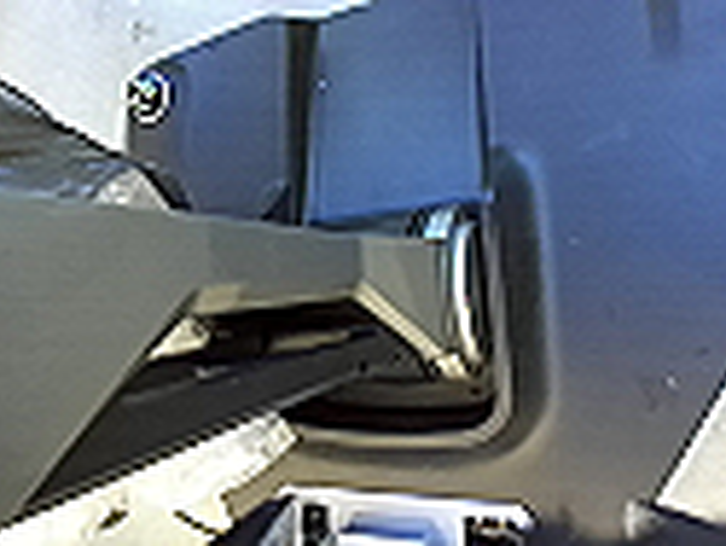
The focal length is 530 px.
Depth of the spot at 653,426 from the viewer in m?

0.348 m.

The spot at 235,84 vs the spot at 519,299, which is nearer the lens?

The spot at 519,299.

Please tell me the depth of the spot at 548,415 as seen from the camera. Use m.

0.373 m.

